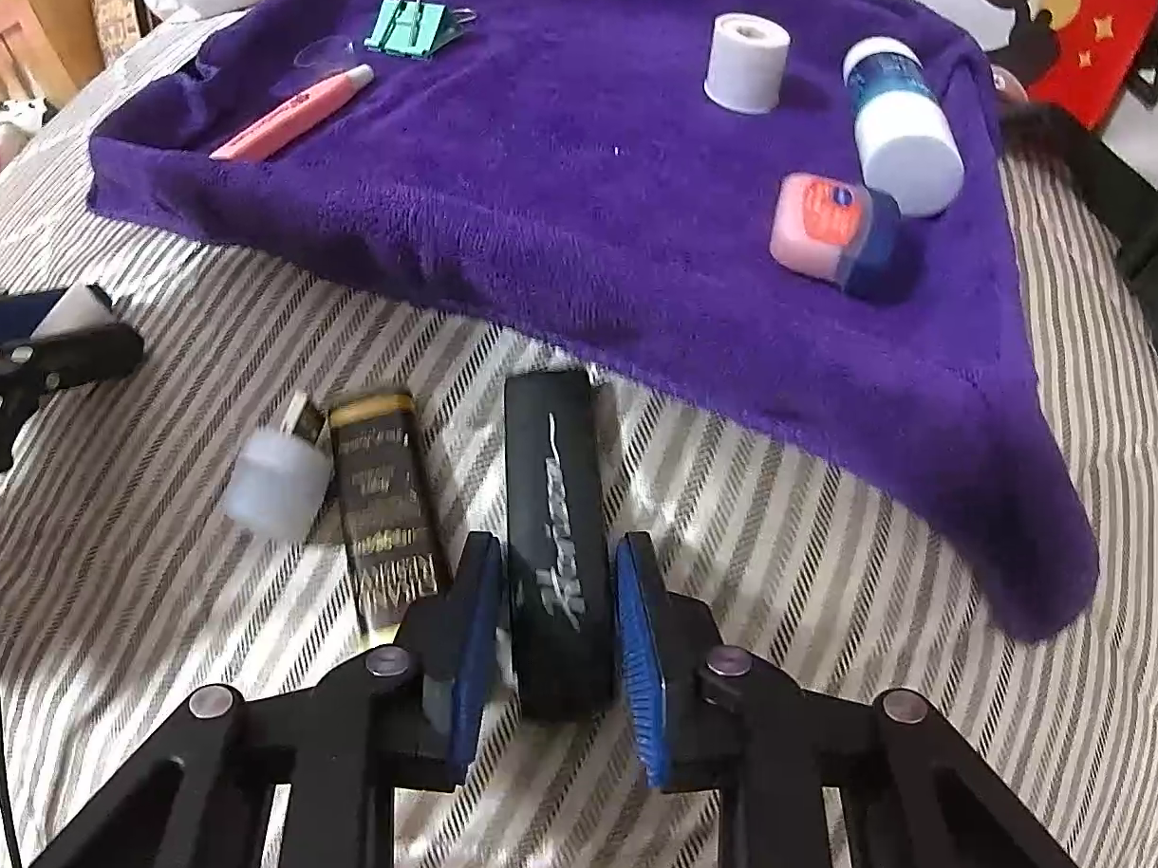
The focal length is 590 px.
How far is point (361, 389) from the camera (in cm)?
14.1
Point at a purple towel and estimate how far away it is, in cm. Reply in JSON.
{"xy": [548, 177], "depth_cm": 17.8}
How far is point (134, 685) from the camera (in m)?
0.110
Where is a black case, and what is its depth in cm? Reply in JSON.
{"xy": [558, 550], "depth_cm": 11.6}
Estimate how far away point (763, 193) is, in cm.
17.2
